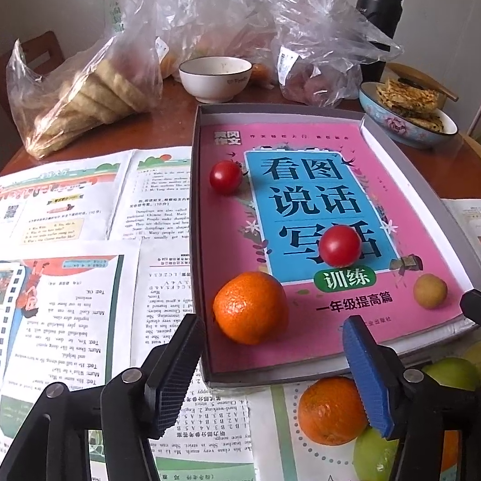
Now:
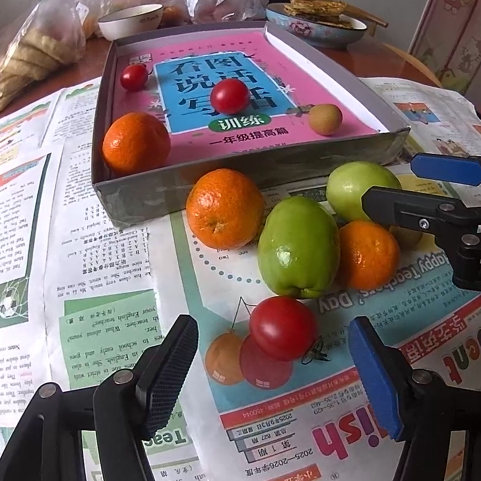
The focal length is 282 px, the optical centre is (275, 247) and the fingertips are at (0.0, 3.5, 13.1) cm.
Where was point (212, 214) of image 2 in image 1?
[325, 426]
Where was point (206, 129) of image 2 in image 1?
[311, 284]
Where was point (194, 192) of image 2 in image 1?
[311, 399]
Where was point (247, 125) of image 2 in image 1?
[353, 285]
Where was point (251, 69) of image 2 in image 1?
[352, 187]
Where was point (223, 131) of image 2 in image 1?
[329, 291]
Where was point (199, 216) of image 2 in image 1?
[313, 423]
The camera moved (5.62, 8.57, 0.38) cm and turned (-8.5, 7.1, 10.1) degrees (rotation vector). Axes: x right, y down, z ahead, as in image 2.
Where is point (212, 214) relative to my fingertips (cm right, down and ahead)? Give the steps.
Same point in image 1: (325, 426)
Lens distortion: too large to triangulate
Depth ≈ 13.2 cm
Right of the camera = (x - centre x) × depth / focal length = (212 - 275) × 13.2 / 282 = -2.9 cm
Down from the camera = (y - centre y) × depth / focal length = (214 - 247) × 13.2 / 282 = -1.5 cm
Offset = (right, down, depth) - fingertips = (-2.9, -1.5, 13.2) - (0.0, 3.5, 13.1) = (-2.9, -5.0, 0.1) cm
Between the fingers? no
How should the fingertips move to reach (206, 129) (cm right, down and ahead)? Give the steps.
Same point in image 1: (311, 284)
Lens distortion: too large to triangulate
Depth ≈ 20.0 cm
Right of the camera ≈ -5.4 cm
Down from the camera ≈ -9.1 cm
Offset = (right, down, depth) - fingertips = (-5.4, -9.1, 20.0) - (0.0, 3.5, 13.1) = (-5.4, -12.6, 6.9) cm
Between the fingers? no
